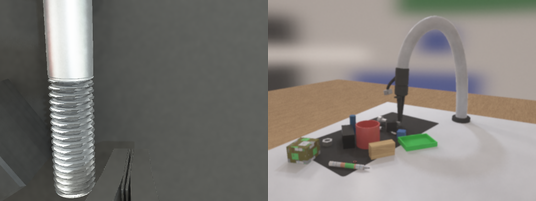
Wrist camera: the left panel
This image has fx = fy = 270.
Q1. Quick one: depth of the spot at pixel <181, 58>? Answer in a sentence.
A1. The estimated depth of the spot at pixel <181, 58> from the camera is 13.3 centimetres.

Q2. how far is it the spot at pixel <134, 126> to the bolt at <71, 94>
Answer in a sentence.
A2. The segment joining the spot at pixel <134, 126> and the bolt at <71, 94> has a length of 4.3 centimetres.

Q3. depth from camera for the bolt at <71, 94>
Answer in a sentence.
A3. From the viewpoint of this photo, the bolt at <71, 94> is 11.6 centimetres away.

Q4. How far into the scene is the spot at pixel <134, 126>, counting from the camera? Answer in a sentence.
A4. Seen from the camera, the spot at pixel <134, 126> lies at a depth of 14.5 centimetres.

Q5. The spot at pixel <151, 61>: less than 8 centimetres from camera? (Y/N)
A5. N

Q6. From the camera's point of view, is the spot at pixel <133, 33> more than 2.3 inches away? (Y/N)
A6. Y

